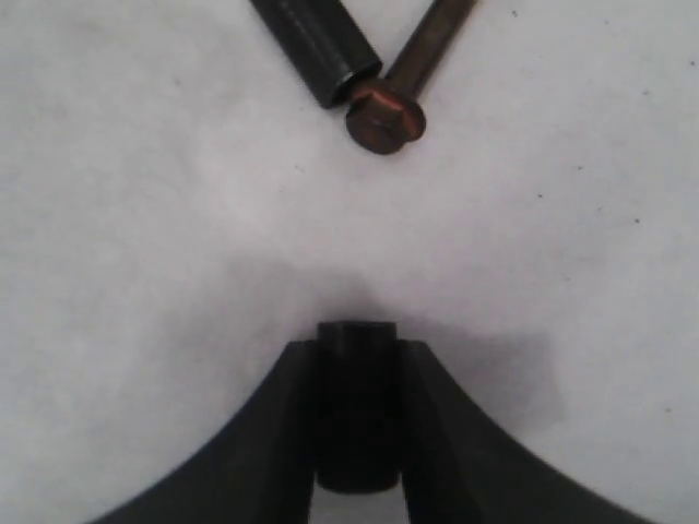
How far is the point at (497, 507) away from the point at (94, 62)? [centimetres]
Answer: 12.0 centimetres
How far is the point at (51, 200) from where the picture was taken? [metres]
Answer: 0.119 metres
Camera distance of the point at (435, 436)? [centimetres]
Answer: 8.0 centimetres
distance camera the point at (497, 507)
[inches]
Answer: 2.4 inches
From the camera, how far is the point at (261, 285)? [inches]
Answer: 5.0 inches
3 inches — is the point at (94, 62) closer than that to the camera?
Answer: No
